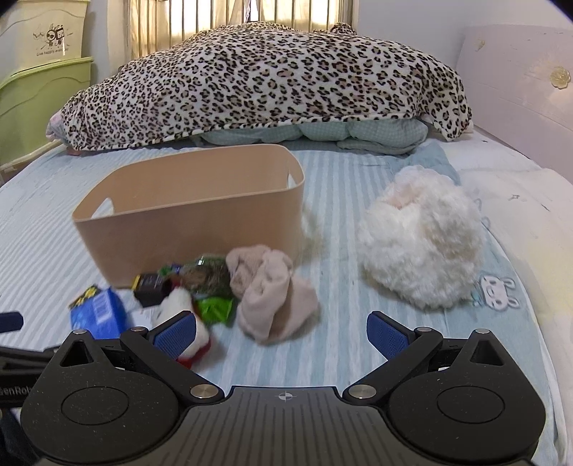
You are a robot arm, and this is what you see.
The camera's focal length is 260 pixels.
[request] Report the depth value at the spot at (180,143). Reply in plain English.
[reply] It's about 0.768 m away.
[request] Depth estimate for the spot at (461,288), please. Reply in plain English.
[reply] Roughly 0.259 m from the viewpoint.
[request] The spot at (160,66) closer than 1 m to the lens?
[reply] yes
